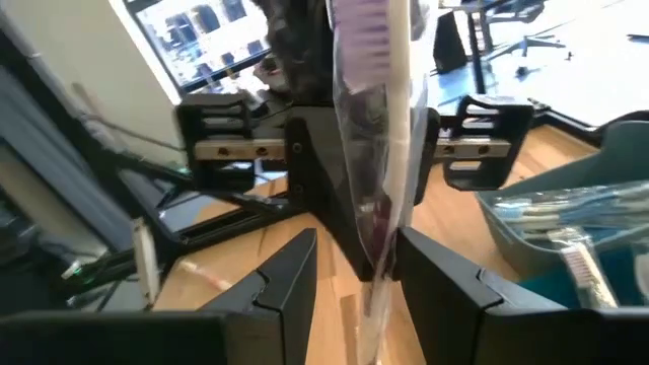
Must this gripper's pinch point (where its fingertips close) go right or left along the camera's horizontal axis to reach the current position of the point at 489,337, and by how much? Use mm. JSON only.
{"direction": "right", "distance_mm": 17}

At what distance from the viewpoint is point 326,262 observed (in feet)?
1.554

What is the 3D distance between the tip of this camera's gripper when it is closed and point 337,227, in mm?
30

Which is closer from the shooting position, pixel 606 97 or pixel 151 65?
pixel 606 97

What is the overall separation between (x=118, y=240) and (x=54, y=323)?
116.15 inches

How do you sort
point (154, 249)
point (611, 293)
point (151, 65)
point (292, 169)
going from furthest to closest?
point (151, 65) > point (154, 249) > point (611, 293) > point (292, 169)

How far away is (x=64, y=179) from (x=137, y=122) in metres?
1.177

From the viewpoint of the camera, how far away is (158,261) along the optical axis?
0.613 meters

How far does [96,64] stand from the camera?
2965mm

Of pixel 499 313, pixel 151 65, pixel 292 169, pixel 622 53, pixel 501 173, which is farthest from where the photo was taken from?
pixel 151 65

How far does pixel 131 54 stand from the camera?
2.997 metres

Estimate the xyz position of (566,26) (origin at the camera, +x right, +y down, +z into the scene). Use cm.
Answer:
(230.9, -152.6, 318.5)

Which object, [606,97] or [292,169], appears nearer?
[292,169]

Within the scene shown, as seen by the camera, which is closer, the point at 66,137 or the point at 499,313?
the point at 499,313

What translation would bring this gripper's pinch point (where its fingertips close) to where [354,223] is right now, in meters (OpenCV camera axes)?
(-0.002, -0.003, 0.012)

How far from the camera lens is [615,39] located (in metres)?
2.704

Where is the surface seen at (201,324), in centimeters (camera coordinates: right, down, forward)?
(-1.3, 1.5, 3.4)

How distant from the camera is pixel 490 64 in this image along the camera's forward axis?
318.5 centimetres

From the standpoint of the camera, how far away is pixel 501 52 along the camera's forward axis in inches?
123.34

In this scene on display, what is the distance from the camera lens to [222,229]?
2.084 feet

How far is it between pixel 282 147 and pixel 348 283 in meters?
0.295

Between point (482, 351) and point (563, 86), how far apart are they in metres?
2.968

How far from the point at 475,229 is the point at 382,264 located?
35.4 centimetres

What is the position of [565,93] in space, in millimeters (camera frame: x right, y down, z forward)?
(1658, -626, 2299)

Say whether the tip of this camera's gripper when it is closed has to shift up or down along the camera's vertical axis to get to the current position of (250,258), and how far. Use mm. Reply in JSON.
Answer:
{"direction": "down", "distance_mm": 108}

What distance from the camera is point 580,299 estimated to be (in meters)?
0.239

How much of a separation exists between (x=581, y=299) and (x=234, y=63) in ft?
11.493
